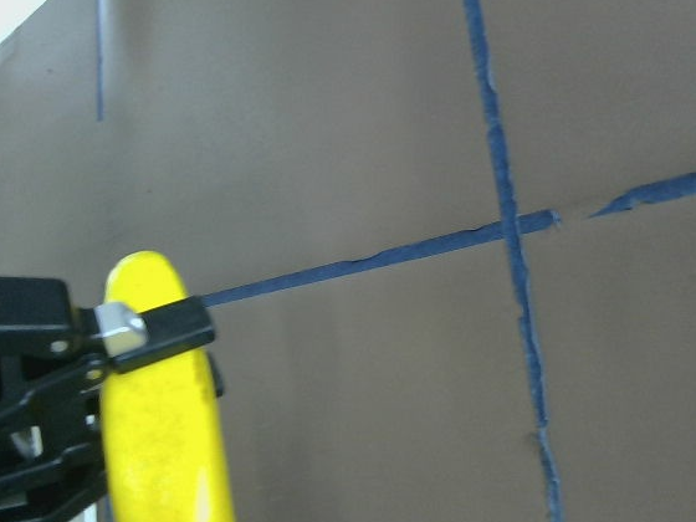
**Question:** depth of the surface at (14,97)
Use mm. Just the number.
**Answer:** 707

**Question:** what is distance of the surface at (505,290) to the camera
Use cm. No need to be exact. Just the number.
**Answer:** 31

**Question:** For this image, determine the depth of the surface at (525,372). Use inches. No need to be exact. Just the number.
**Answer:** 12

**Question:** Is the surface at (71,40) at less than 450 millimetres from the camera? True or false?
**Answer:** False.

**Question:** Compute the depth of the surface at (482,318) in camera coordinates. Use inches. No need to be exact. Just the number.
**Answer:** 12

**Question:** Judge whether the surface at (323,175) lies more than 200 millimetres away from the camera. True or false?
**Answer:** True.

